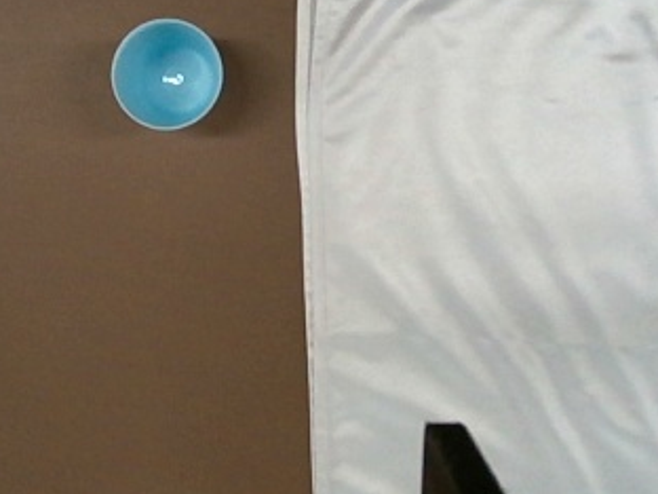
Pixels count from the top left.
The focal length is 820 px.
A gripper closing on the blue cup needs an opening of about 0.079 m.
